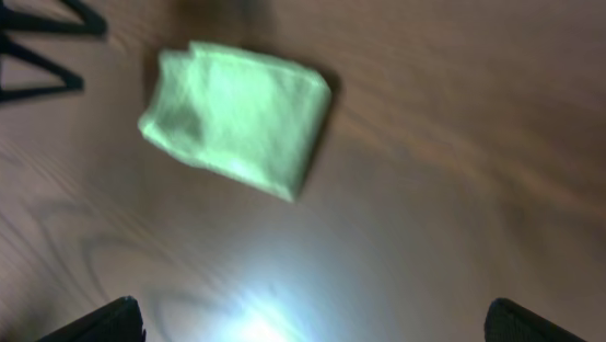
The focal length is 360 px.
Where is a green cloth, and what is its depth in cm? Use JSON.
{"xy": [232, 116], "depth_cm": 30.8}
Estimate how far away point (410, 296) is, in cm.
27.1
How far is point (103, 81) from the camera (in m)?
0.42
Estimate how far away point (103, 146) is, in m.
0.41
